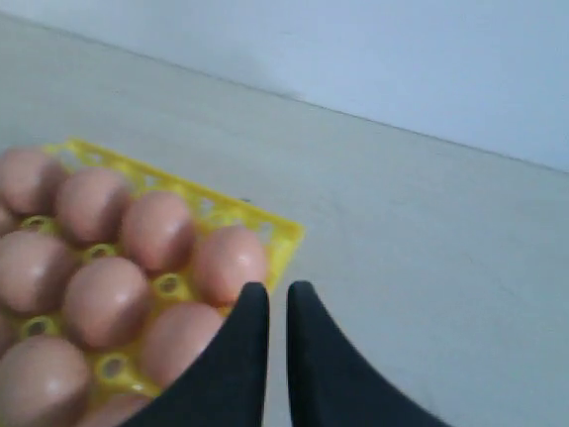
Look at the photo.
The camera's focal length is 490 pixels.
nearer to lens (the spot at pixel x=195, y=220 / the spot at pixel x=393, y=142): The spot at pixel x=195, y=220
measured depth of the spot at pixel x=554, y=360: 31 cm
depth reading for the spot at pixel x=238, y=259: 26 cm
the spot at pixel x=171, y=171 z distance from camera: 39 cm
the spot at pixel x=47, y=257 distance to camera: 26 cm
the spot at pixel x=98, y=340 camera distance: 25 cm
